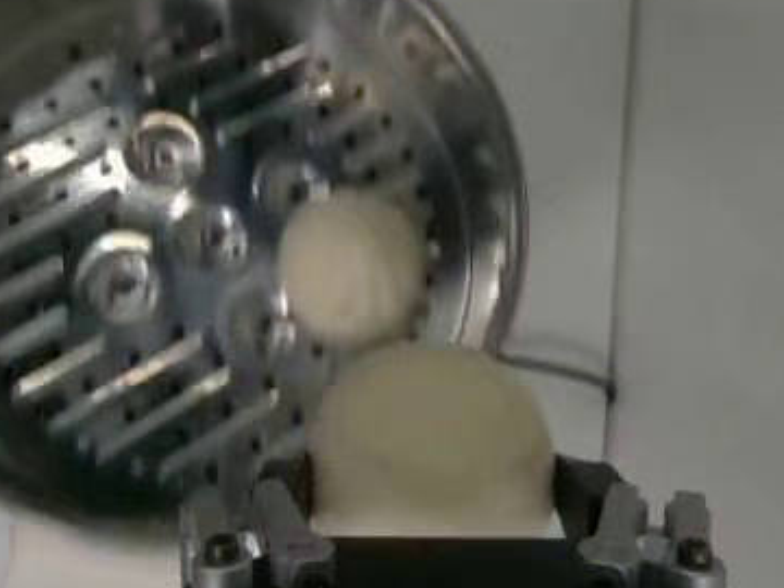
<question>Judging by the image, how wide do you think the baozi is in inches? Tell me briefly.</question>
<answer>2.9 inches</answer>
<question>Tell me how far into the scene the baozi sits, measured from the camera. Report lengths in inches. Tell me briefly.</question>
<answer>Close to 13.8 inches.</answer>
